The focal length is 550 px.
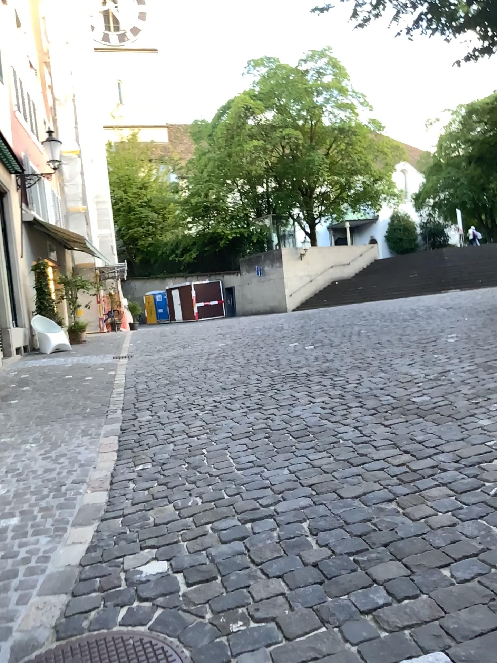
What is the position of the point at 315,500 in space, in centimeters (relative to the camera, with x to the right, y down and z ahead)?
(36, 94, 295)

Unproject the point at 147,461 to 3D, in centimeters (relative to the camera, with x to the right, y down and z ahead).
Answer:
(-73, 100, 405)

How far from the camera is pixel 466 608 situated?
1.94m

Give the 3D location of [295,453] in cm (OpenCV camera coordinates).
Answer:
(33, 88, 377)

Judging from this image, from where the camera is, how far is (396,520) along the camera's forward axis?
2609 millimetres

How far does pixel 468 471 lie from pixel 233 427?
2.09 metres

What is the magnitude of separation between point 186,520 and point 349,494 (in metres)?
0.88

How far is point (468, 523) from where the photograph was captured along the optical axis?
2514mm

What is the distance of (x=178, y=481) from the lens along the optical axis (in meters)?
3.54

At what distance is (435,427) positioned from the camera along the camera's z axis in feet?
12.7

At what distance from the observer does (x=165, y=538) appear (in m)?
2.77

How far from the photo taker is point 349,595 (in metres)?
2.08

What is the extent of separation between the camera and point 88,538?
2.89 metres

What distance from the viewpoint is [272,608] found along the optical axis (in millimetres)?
2082

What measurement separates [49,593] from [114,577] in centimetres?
28
